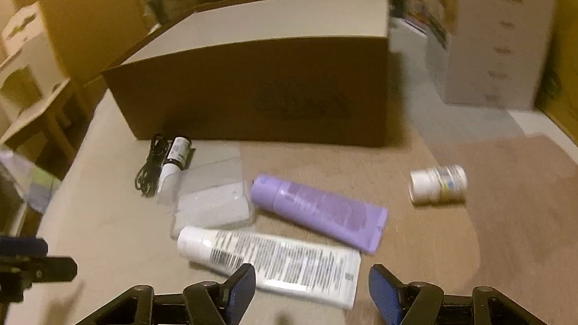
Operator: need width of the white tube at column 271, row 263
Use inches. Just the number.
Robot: 1.6
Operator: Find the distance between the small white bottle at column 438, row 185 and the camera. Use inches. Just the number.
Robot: 9.0
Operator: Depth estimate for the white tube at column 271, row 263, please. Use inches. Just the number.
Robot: 8.4
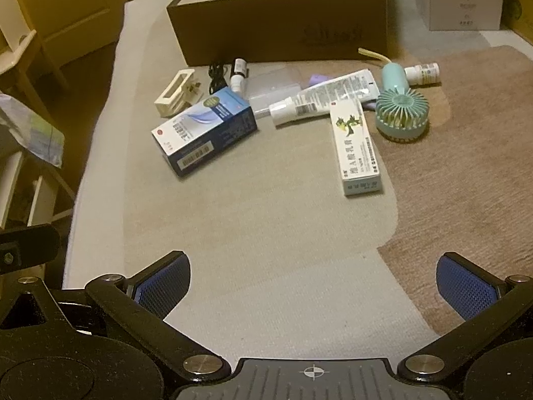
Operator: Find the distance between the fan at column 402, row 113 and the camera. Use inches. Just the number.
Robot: 16.4
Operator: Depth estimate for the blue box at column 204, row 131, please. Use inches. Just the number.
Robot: 17.1
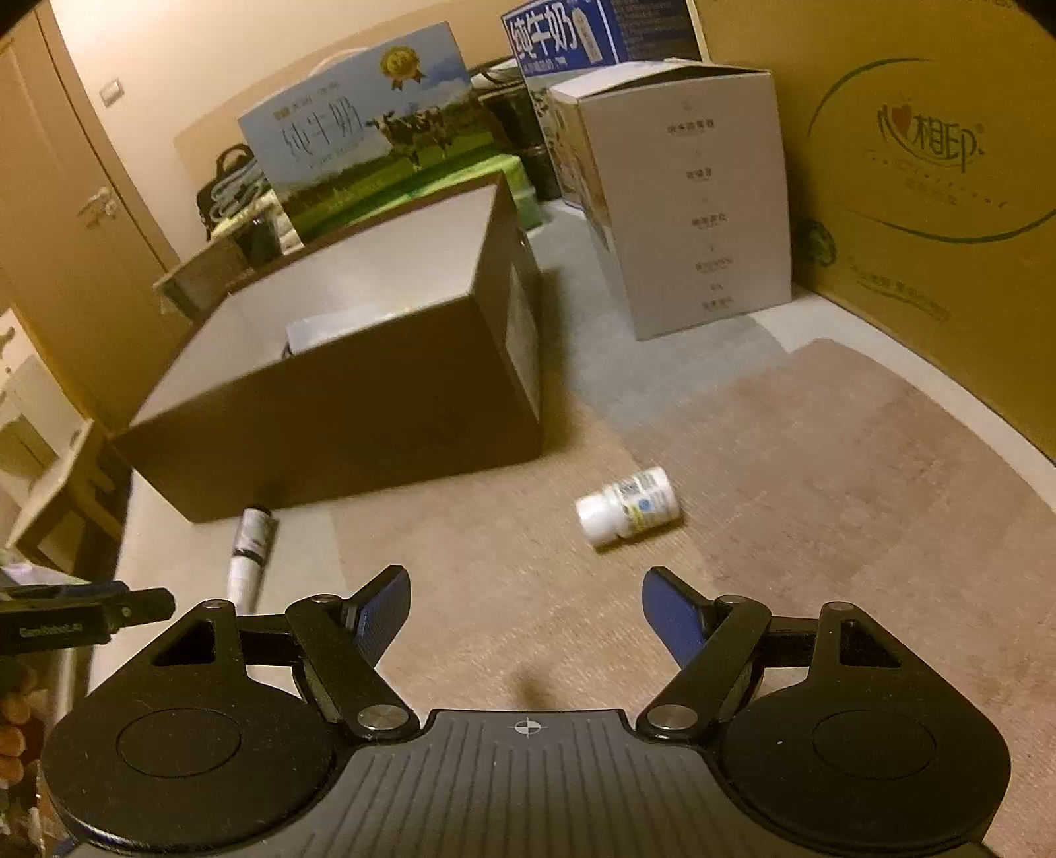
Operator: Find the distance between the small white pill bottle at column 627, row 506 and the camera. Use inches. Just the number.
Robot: 9.2
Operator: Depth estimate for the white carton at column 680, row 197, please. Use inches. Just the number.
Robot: 10.8
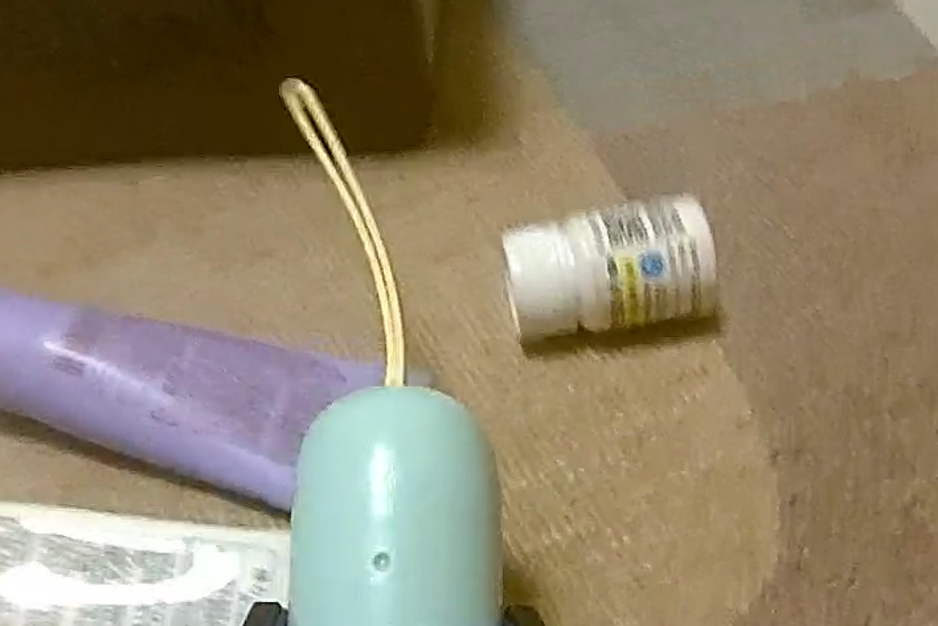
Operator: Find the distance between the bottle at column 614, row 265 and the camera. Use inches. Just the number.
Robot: 8.4
